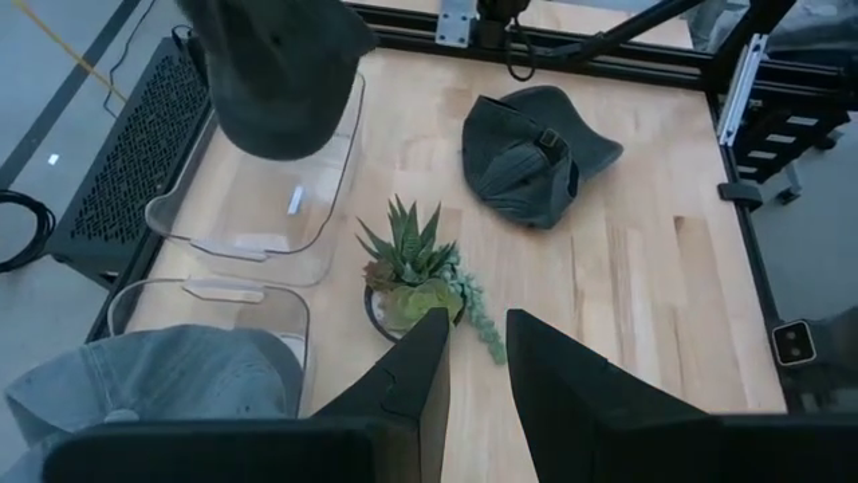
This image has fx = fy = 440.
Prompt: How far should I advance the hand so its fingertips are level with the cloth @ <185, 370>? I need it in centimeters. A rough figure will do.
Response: Looks like 16 cm.

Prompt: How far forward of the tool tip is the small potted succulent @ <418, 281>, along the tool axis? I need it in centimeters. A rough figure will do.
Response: About 28 cm, forward only.

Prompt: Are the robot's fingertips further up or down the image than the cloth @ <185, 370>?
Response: In the image, the robot's fingertips appear further up.

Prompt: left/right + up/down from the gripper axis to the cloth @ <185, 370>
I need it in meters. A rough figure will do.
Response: It's 0.18 m left and 0.13 m down in the gripper's frame.

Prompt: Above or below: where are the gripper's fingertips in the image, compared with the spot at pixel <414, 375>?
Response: In the image, the gripper's fingertips are above the spot at pixel <414, 375>.

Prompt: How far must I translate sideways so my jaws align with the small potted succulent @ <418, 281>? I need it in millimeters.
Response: Around 24 mm left.

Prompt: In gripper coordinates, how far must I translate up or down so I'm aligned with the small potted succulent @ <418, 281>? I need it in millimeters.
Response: It's 118 mm down in the gripper's frame.

